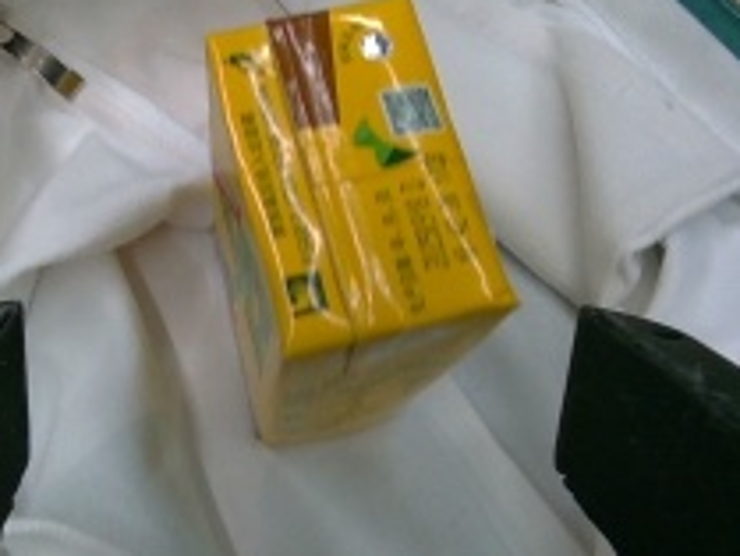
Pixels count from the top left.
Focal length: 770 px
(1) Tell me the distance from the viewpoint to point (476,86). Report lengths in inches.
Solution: 9.7in
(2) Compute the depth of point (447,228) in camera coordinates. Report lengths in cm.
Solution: 13.3cm
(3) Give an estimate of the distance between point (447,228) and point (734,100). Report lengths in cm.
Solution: 13.4cm
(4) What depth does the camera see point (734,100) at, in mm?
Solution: 231mm
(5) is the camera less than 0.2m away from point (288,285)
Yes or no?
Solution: yes
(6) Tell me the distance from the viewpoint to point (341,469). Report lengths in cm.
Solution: 22.2cm
